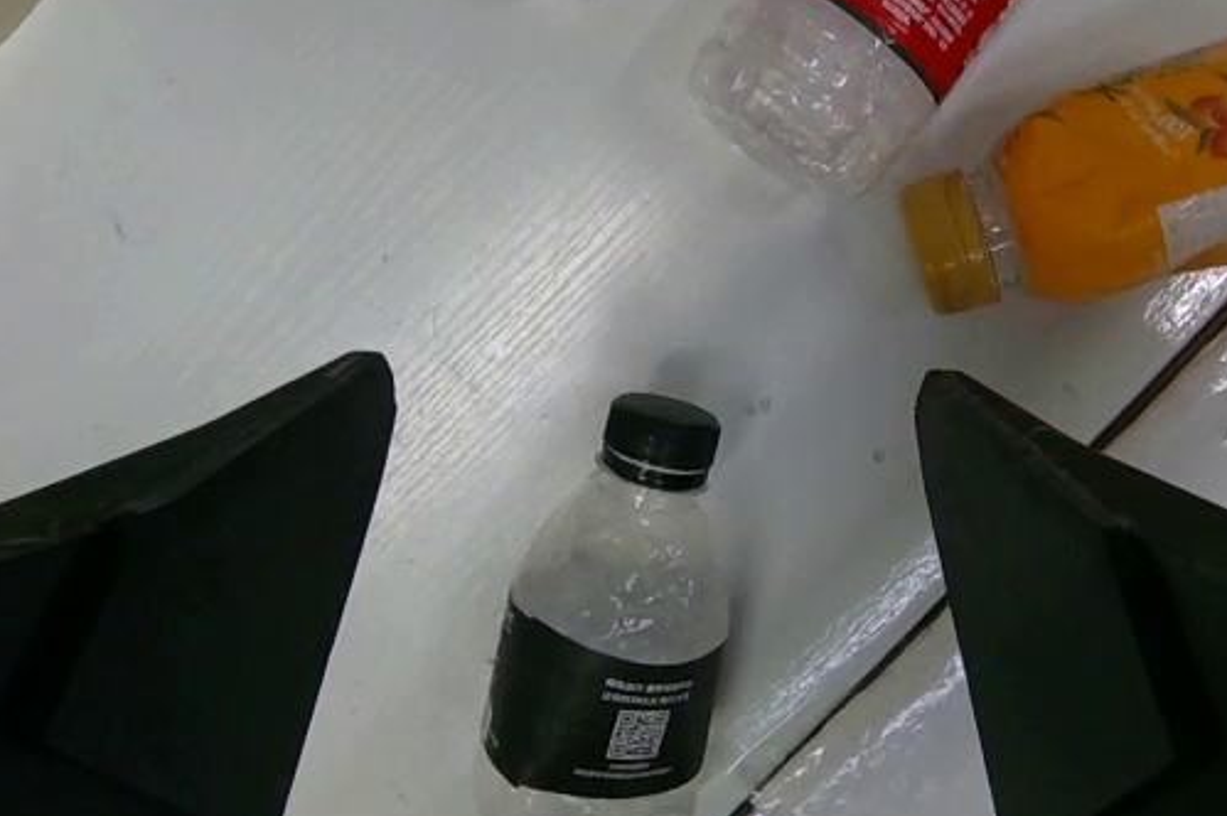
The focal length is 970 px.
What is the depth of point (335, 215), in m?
0.305
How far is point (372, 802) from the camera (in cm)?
30.8
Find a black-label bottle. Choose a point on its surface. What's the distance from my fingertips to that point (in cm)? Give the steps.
Where the fingertips would meet: at (648, 380), depth ≈ 14.9 cm
Black-label bottle: at (615, 645), depth ≈ 24.8 cm
Ahead = object depth - fingertip depth = 24.8 - 14.9 = 9.9 cm
Right of the fingertips ≈ -1.3 cm
Down from the fingertips ≈ 8.0 cm
Total distance = √(ahead² + right² + down²) = √(9.9² + (-1.3)² + 8.0²) = 12.8 cm
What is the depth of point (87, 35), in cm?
30.6
